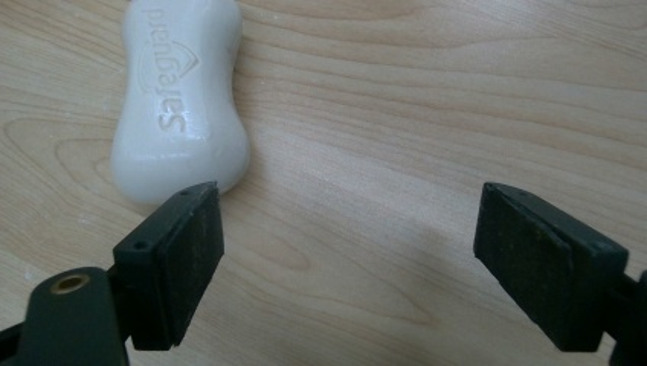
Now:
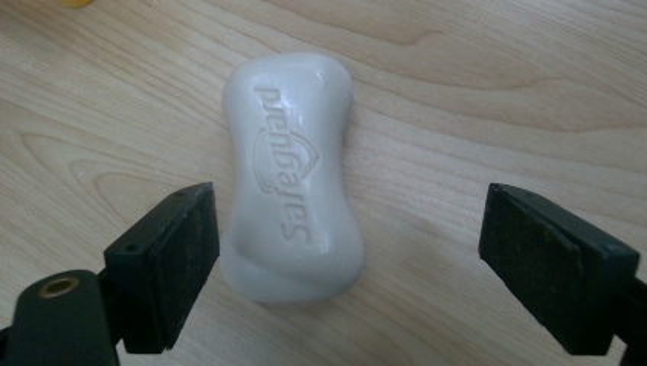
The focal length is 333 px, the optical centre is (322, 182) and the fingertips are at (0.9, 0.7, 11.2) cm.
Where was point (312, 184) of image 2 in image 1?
[190, 81]
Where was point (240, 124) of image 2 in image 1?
[129, 41]
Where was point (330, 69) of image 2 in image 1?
out of view
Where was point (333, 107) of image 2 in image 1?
[215, 24]
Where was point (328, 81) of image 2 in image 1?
[211, 3]
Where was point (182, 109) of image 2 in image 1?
[94, 58]
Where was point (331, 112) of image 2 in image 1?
[213, 27]
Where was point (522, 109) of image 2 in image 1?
[403, 33]
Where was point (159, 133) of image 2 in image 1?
[71, 80]
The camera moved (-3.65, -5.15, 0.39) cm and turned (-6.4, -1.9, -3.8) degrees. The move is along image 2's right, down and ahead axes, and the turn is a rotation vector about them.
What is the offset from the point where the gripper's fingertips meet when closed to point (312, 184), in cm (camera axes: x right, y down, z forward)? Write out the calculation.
In image 1: (190, 81)
Lens distortion: small
Without the rotation = (190, 81) rotated by (6.4, 1.9, 3.8) degrees = (206, 32)
Disparity in y = 32 - 184 = -152 px
Pixels from centre = 32 - 182 = -150 px
Depth = (focal length * move down - pixels from centre * move ahead) / disparity = (333 * (-5.15) - (-150) * 0.39) / (-152) = (-1714.95 - (-58.5)) / (-152) = -1656.45 / (-152) = 10.9 cm
Right of the camera = (x - centre x) * depth / focal length = (312 - 322) * 10.9 / 333 = -0.3 cm
Down from the camera = (y - centre y) * depth / focal length = (184 - 182) * 10.9 / 333 = 0.1 cm
Offset = (right, down, depth) - fingertips = (-0.3, 0.1, 10.9) - (0.9, 0.7, 11.2) = (-1.2, -0.6, -0.3) cm
Is that point where the fingertips would close? yes
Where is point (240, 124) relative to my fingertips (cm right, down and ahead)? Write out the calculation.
In image 1: (129, 41)
Lens distortion: small
Without the rotation = (129, 41) rotated by (6.4, 1.9, 3.8) degrees = (144, -15)
Disparity in y = -15 - 124 = -139 px
Pixels from centre = -15 - 182 = -197 px
Depth = (focal length * move down - pixels from centre * move ahead) / disparity = (333 * (-5.15) - (-197) * 0.39) / (-139) = (-1714.95 - (-76.83)) / (-139) = -1638.12 / (-139) = 11.8 cm
Right of the camera = (x - centre x) * depth / focal length = (240 - 322) * 11.8 / 333 = -2.9 cm
Down from the camera = (y - centre y) * depth / focal length = (124 - 182) * 11.8 / 333 = -2.1 cm
Offset = (right, down, depth) - fingertips = (-2.9, -2.1, 11.8) - (0.9, 0.7, 11.2) = (-3.8, -2.8, 0.6) cm
Is that point where the fingertips would close? no
